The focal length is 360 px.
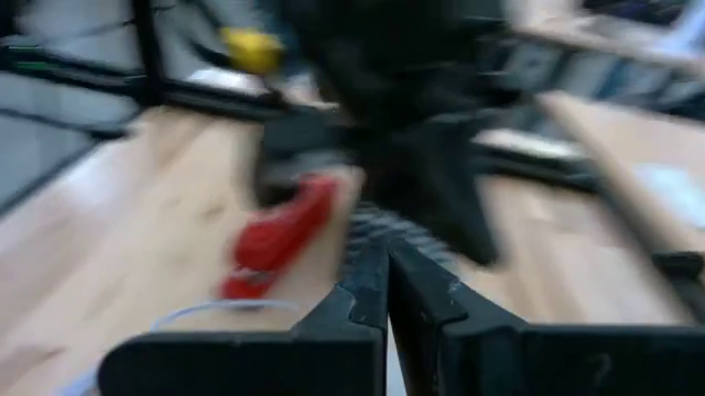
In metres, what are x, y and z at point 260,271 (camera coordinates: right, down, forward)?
(-0.084, 0.067, 0.329)

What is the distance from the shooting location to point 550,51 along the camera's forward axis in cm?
200.5

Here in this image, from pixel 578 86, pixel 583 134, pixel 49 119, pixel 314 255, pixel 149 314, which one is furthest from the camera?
pixel 578 86

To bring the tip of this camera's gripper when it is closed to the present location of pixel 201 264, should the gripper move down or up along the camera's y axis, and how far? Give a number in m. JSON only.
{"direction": "down", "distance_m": 0.045}

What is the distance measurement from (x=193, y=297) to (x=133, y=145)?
26.9cm

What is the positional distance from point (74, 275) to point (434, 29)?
34.8 centimetres

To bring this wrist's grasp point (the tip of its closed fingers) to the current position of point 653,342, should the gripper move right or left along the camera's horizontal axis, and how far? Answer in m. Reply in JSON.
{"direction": "right", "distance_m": 0.019}

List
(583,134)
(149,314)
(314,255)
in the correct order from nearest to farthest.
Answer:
(149,314) → (314,255) → (583,134)

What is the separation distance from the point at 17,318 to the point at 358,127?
307 millimetres

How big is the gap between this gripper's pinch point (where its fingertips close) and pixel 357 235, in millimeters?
274

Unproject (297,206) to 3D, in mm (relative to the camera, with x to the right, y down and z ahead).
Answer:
(-53, 8, 351)

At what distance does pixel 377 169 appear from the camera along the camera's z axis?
177 millimetres

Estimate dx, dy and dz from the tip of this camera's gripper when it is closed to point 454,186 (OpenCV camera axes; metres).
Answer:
(0.038, -0.024, 0.063)

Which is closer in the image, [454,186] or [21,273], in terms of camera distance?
[454,186]

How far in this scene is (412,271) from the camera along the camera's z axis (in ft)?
0.265

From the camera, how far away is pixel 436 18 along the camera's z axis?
15.4cm

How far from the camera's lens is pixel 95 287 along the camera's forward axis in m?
0.305

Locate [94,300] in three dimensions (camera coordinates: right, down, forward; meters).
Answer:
(-0.214, 0.085, 0.295)

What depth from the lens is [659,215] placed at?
1.840 ft

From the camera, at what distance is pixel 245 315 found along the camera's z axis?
1.016 ft

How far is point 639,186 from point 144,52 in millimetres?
841

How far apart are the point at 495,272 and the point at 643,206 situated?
360 millimetres

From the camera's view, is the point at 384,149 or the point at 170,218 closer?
the point at 384,149

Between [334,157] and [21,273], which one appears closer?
[334,157]

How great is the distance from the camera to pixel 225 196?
42.7cm

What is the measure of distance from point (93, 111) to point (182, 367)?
0.617 metres

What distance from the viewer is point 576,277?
0.422m
